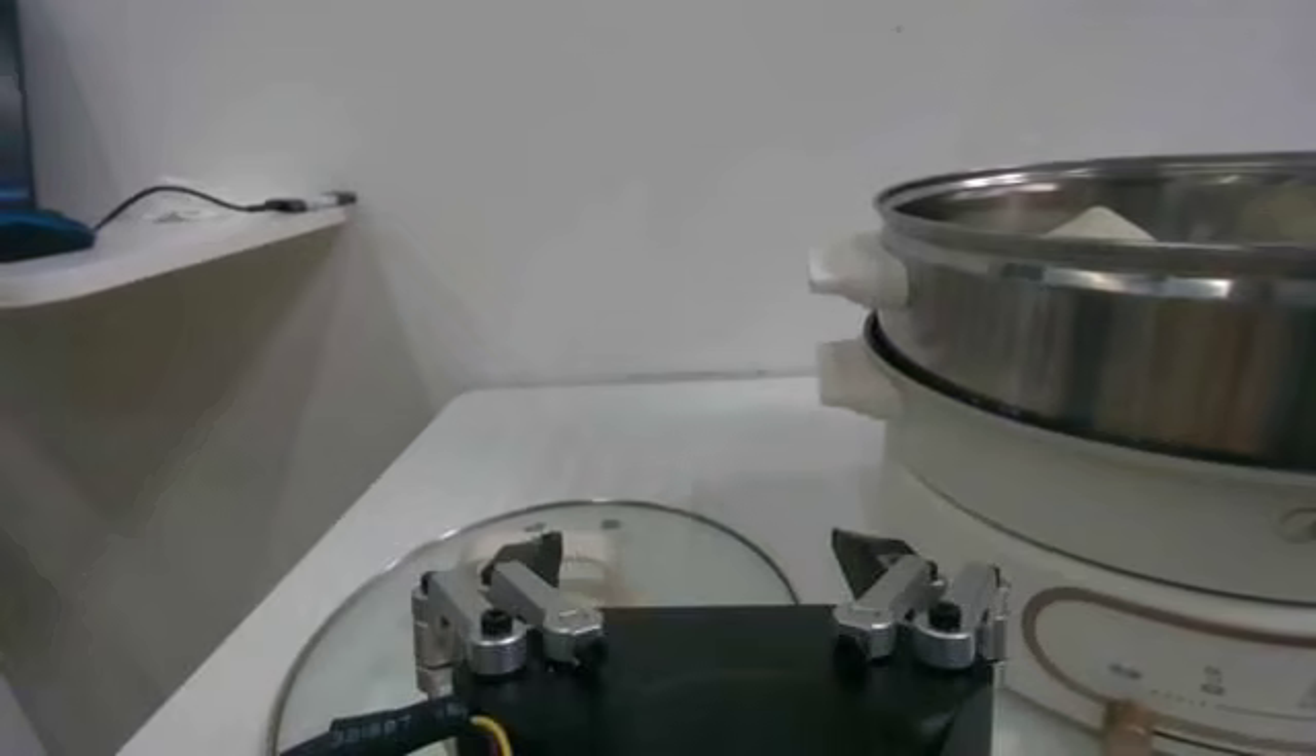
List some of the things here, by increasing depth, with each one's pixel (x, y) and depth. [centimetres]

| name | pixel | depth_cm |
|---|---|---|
| stainless steel steamer | [1164, 305] | 22.1 |
| white electric cooker | [1171, 598] | 25.4 |
| glass pot lid | [615, 553] | 35.8 |
| blue object | [25, 235] | 46.4 |
| white shelf | [130, 253] | 46.6 |

